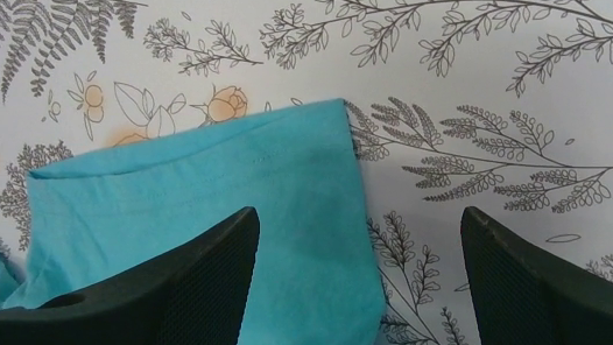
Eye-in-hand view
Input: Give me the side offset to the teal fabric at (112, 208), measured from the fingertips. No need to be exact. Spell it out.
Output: twelve centimetres to the left
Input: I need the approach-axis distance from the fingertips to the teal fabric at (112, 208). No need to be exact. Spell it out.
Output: four centimetres
